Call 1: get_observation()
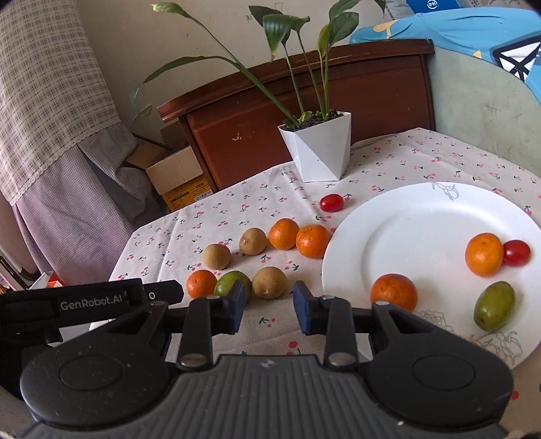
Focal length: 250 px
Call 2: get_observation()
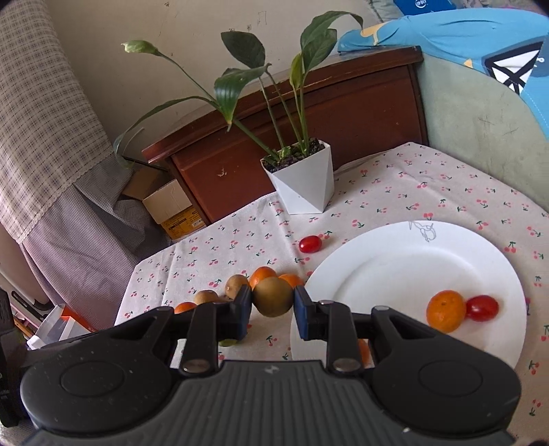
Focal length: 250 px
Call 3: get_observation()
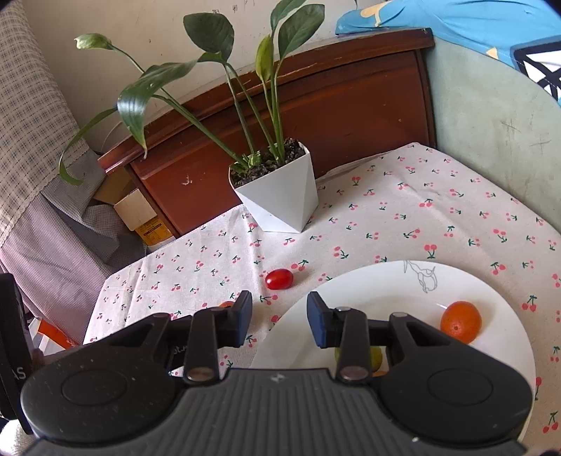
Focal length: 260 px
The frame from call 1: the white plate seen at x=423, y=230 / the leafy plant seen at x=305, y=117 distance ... 8 inches
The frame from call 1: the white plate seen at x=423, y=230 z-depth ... 8 inches
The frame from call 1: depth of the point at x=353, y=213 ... 9 inches
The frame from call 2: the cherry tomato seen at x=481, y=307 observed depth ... 5 inches
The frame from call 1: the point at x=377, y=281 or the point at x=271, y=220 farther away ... the point at x=271, y=220
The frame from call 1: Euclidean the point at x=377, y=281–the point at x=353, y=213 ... 4 inches
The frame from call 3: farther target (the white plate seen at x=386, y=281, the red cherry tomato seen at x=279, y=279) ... the red cherry tomato
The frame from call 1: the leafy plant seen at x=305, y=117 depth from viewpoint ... 12 inches
